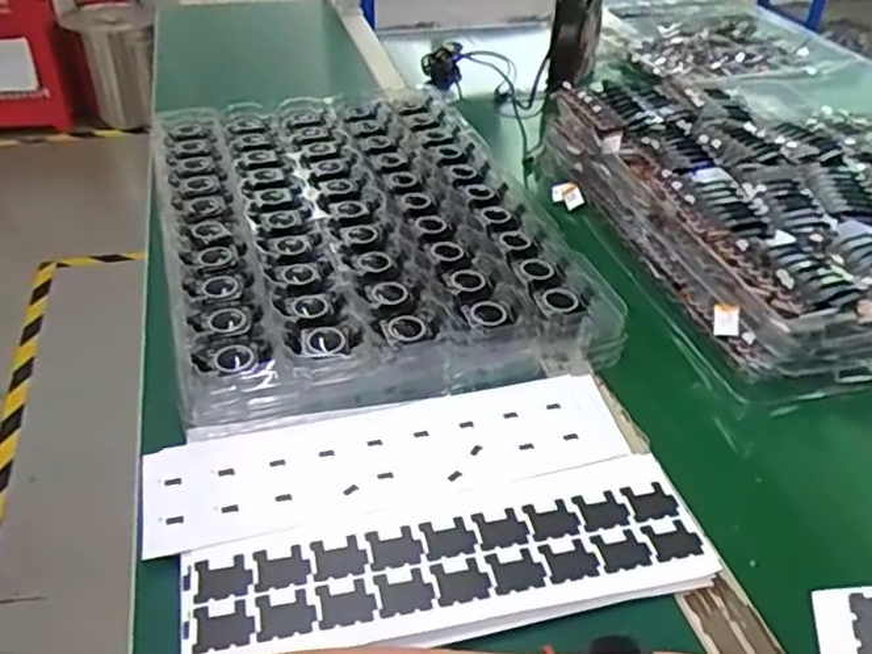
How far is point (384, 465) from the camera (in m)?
0.512
